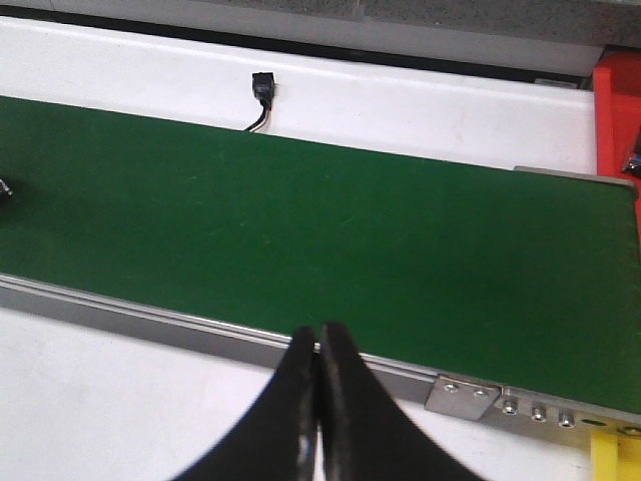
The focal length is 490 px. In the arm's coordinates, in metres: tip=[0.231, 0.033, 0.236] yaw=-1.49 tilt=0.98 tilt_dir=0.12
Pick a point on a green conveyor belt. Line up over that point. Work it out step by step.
Green conveyor belt: pixel (493, 275)
Going straight down, the gripper lands at: (351, 479)
Error right in the picture: about 0.091 m
Error up in the picture: about 0.106 m
Picture right, in the arm's axes = (cos(yaw), sin(yaw)) = (cos(-1.49), sin(-1.49)) = (0.081, -0.997)
Picture up, in the arm's axes = (-sin(yaw), cos(yaw)) = (0.997, 0.081)
Move = error right * picture right + error up * picture up = 0.091 * (0.081, -0.997) + 0.106 * (0.997, 0.081) = (0.113, -0.082) m
Target = tip + move = (0.231, 0.033) + (0.113, -0.082) = (0.344, -0.049) m
Length of the move = sqrt(0.113^2 + (-0.082)^2) = 0.140 m
Already lined up (within 0.02 m)? 0.140 >= 0.02, so no
